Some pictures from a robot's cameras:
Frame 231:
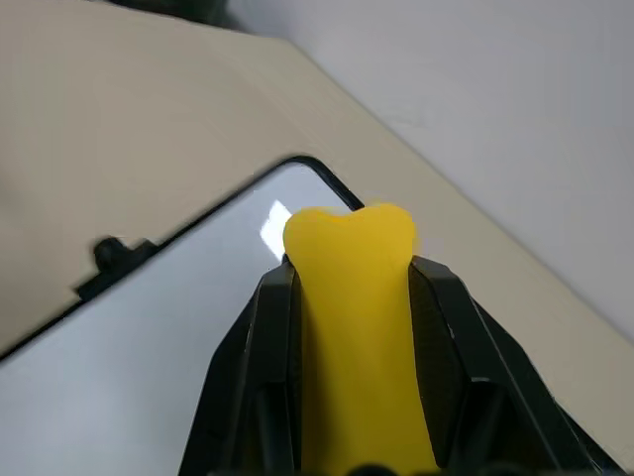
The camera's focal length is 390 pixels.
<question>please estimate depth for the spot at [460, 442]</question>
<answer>6.6 centimeters</answer>
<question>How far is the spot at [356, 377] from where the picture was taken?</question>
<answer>8.6 centimeters</answer>
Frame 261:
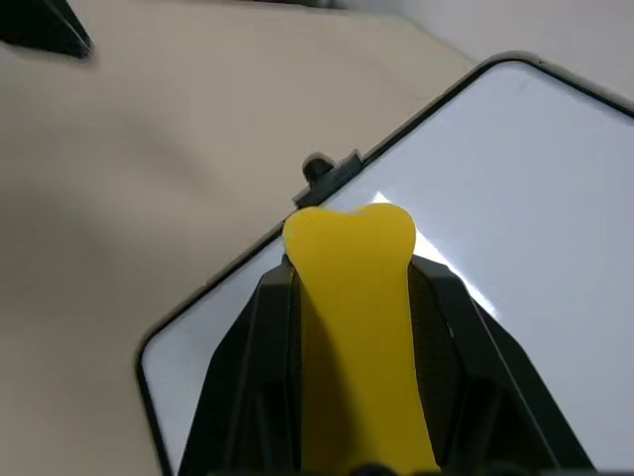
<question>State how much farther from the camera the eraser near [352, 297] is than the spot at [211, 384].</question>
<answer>3.0 centimeters</answer>
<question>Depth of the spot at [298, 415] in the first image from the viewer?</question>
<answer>6.6 centimeters</answer>
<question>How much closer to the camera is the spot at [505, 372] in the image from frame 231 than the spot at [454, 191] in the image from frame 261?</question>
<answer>8.2 centimeters</answer>
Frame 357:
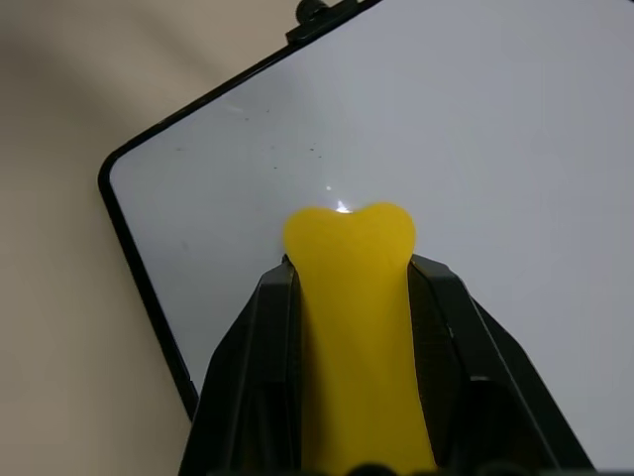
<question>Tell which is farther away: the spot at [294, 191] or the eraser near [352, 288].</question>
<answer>the spot at [294, 191]</answer>
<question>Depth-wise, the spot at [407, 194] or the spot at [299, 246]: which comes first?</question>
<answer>the spot at [299, 246]</answer>
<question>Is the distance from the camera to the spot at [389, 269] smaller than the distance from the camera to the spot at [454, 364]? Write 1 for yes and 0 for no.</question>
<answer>0</answer>
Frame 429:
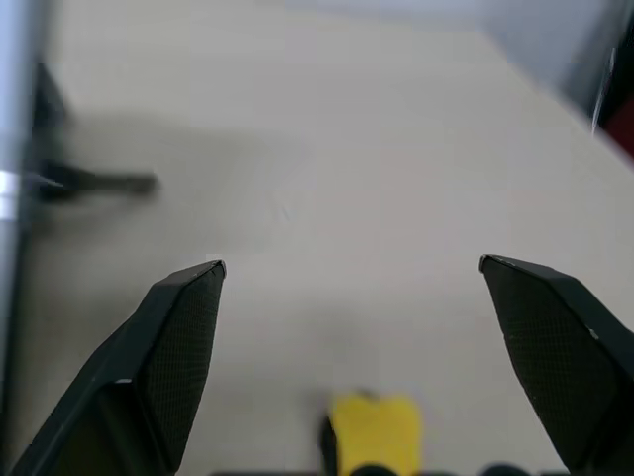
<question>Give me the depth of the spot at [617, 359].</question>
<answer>6.0 centimeters</answer>
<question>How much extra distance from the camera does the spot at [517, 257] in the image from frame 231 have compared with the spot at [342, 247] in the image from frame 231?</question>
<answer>40.1 centimeters</answer>
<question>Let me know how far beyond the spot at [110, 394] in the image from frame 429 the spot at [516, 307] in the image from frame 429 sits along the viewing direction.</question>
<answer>3.0 centimeters</answer>
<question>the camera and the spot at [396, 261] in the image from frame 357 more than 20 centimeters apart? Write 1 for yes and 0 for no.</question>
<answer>0</answer>
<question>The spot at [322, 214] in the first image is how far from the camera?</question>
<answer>9.9 centimeters</answer>
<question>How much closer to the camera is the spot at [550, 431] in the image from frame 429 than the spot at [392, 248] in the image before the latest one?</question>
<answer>2.2 centimeters</answer>
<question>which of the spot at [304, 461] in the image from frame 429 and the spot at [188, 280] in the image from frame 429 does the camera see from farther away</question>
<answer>the spot at [304, 461] in the image from frame 429</answer>
